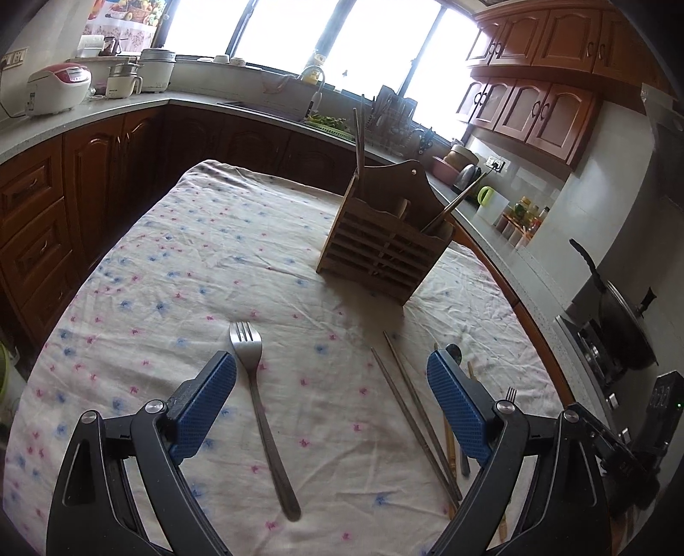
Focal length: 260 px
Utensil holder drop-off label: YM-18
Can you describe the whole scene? A gripper with two blue-padded fingers is held over a cloth-covered table in a kitchen. Utensils lie on the cloth in front of a brown slatted holder. Behind it are brown wooden cabinets, a counter with appliances and bright windows.
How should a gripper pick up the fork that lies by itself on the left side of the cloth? Close the jaws gently across the middle of its narrow handle, keeping clear of the prongs, and lift it straight up.
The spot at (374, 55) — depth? Approximately 1384 millimetres.
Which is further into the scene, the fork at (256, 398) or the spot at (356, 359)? The spot at (356, 359).
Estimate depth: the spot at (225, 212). Approximately 389 millimetres.
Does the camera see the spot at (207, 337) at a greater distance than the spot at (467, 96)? No.
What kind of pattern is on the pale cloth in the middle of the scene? It has small, scattered blue and pink flower-like marks.
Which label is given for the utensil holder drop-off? The utensil holder drop-off is labelled YM-18.
